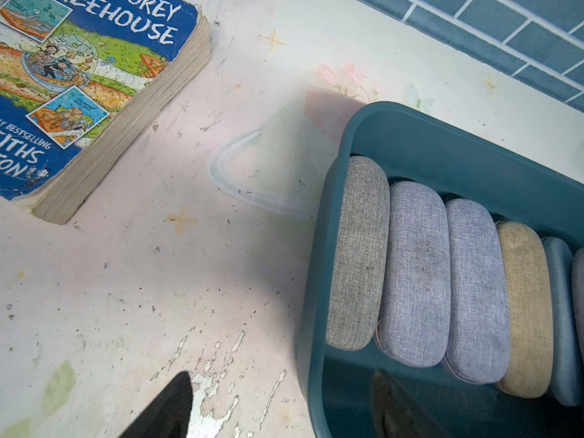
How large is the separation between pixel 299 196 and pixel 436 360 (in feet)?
0.57

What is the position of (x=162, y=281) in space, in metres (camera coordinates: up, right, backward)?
(-0.047, -0.103, -0.189)

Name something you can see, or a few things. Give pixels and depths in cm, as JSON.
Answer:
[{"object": "blue paperback book", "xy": [53, 95], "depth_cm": 17.2}]

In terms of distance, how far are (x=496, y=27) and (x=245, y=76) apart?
0.39 metres

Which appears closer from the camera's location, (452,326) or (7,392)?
(7,392)

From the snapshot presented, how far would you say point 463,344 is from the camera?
202mm

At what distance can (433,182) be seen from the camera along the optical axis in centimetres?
26.8

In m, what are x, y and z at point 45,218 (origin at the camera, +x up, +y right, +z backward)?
(0.000, -0.168, -0.160)

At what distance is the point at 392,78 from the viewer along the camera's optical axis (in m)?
0.33

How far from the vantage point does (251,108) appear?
253mm

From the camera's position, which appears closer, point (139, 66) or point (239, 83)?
point (139, 66)

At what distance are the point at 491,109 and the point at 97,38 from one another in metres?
0.47

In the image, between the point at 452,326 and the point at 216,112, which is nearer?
the point at 452,326

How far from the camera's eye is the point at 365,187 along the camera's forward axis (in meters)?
0.22

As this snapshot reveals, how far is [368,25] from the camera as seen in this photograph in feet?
1.11

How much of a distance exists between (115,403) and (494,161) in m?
0.36

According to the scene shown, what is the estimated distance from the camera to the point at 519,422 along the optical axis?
0.803 ft

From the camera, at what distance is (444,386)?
231 mm
